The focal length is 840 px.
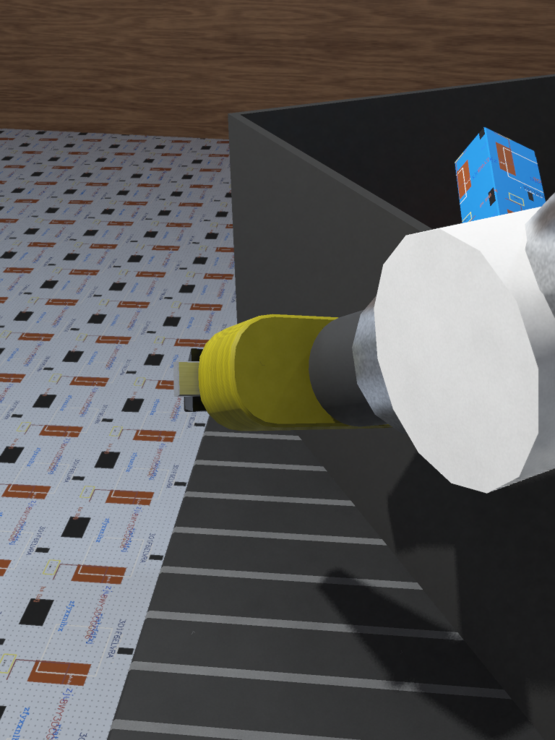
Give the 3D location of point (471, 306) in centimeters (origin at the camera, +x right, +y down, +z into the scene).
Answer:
(5.2, -1.7, 22.2)

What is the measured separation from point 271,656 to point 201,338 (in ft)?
5.494

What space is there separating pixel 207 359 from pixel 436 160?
1.467 feet

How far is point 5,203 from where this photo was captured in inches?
118.92

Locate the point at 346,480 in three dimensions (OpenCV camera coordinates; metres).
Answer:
(0.048, 0.077, 0.582)

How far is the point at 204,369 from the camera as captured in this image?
1.164 ft

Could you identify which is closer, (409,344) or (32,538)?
(409,344)

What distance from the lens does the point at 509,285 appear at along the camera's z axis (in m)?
0.208

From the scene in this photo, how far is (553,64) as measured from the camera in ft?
10.701

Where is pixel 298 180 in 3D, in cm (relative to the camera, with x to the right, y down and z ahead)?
(1.3, -12.4, 54.7)

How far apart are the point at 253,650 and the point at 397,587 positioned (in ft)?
0.324

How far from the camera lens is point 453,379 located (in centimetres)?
23.8

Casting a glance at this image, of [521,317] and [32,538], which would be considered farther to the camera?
[32,538]

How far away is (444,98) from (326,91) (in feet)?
9.713

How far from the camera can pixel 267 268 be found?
2.081 feet

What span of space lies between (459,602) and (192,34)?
11.298ft

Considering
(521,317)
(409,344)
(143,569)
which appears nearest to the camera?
(521,317)

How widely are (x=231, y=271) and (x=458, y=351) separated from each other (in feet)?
7.434

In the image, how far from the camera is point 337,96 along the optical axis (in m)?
3.508

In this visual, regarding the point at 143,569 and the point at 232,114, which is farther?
the point at 143,569

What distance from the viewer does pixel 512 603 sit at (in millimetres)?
420

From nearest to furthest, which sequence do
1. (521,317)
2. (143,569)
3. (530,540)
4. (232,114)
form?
(521,317) < (530,540) < (232,114) < (143,569)

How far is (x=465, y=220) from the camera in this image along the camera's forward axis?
0.572 metres
